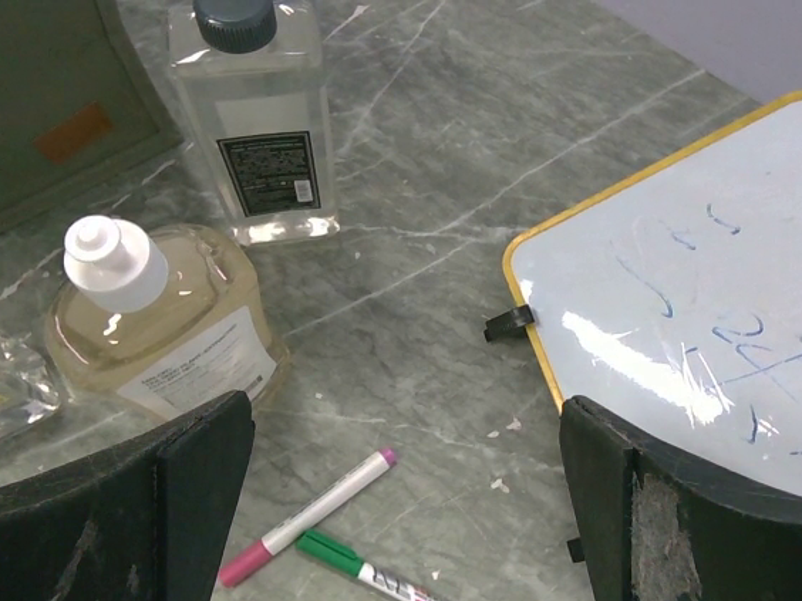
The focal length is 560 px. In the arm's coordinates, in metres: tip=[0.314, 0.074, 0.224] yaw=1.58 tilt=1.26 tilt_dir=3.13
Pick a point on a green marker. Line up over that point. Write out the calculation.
Green marker: pixel (403, 590)
Where the gripper would land: (395, 491)
Offset right in the picture ~ 0.005 m
Offset up in the picture ~ -0.057 m
Picture right, in the arm's axes = (cos(yaw), sin(yaw)) = (cos(1.58), sin(1.58)) = (-0.009, 1.000)
Picture up, in the arm's axes = (-sin(yaw), cos(yaw)) = (-1.000, -0.009)
Move = offset right * picture right + offset up * picture up = 0.005 * (-0.009, 1.000) + (-0.057) * (-1.000, -0.009) = (0.057, 0.006) m
New position = tip + move = (0.314, 0.074) + (0.057, 0.006) = (0.371, 0.080) m
Length of the move = sqrt(0.057**2 + 0.006**2) = 0.057 m
Lined up to begin with (within 0.02 m)? 0.057 >= 0.02, so no
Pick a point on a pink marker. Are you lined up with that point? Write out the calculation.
Pink marker: pixel (303, 519)
Where the gripper would land: (395, 491)
Offset right in the picture ~ -0.055 m
Offset up in the picture ~ -0.018 m
Picture right, in the arm's axes = (cos(yaw), sin(yaw)) = (cos(1.58), sin(1.58)) = (-0.009, 1.000)
Picture up, in the arm's axes = (-sin(yaw), cos(yaw)) = (-1.000, -0.009)
Move = offset right * picture right + offset up * picture up = -0.055 * (-0.009, 1.000) + (-0.018) * (-1.000, -0.009) = (0.018, -0.055) m
New position = tip + move = (0.314, 0.074) + (0.018, -0.055) = (0.332, 0.019) m
Length of the move = sqrt(0.018**2 + (-0.055)**2) = 0.058 m
Lined up (within 0.02 m)? 0.058 >= 0.02, so no
